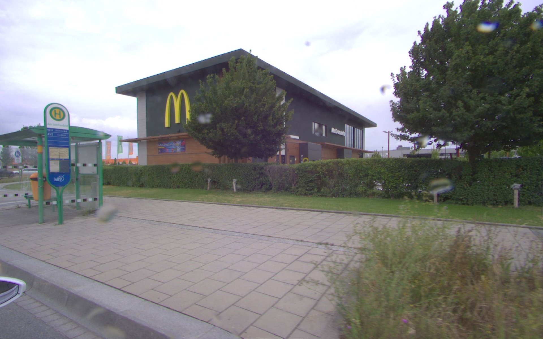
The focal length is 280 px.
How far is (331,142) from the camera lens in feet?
127

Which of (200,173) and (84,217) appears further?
(200,173)

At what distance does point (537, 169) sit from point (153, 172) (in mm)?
17637

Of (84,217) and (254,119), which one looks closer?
(84,217)

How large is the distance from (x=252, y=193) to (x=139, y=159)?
21.0 meters

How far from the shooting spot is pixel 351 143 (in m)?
46.7

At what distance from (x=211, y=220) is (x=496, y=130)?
8074 millimetres

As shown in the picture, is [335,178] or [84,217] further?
[335,178]

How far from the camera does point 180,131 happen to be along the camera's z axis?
25.1 meters

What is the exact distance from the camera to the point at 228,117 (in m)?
14.4

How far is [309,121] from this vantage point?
32.9 metres

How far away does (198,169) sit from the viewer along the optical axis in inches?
603

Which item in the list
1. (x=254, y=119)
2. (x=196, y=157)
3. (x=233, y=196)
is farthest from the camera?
(x=196, y=157)

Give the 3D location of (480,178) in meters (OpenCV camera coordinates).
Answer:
(6.24, 0.11, 8.31)

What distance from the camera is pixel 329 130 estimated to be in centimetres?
3805

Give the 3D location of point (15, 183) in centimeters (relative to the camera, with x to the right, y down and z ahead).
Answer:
(-2223, 76, 2407)

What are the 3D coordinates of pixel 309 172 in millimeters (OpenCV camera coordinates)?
(1593, -92, 11853)

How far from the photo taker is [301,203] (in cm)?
907

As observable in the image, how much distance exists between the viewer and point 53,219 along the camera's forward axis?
7.64m

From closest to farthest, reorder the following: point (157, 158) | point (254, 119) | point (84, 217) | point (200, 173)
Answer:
point (84, 217)
point (254, 119)
point (200, 173)
point (157, 158)

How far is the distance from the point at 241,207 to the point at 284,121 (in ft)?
22.4

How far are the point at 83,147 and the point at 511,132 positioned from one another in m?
12.5

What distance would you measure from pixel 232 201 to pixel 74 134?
507cm
